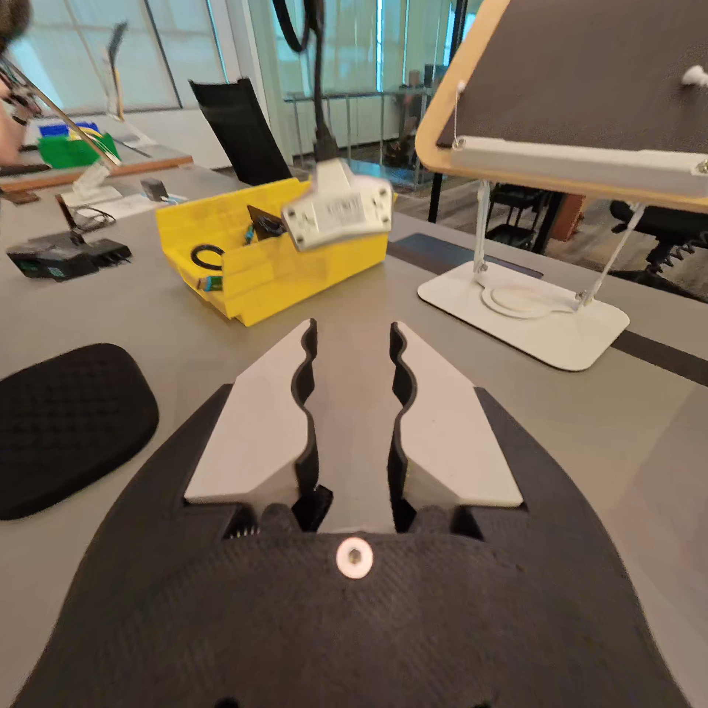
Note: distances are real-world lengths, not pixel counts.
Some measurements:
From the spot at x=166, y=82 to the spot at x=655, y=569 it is five thousand six hundred ninety-two millimetres.
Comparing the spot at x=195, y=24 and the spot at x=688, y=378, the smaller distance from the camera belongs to the spot at x=688, y=378.
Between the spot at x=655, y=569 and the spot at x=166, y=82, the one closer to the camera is the spot at x=655, y=569.
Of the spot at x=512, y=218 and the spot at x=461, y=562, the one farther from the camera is the spot at x=512, y=218.
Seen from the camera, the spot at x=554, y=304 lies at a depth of three hundred eighty-six millimetres.
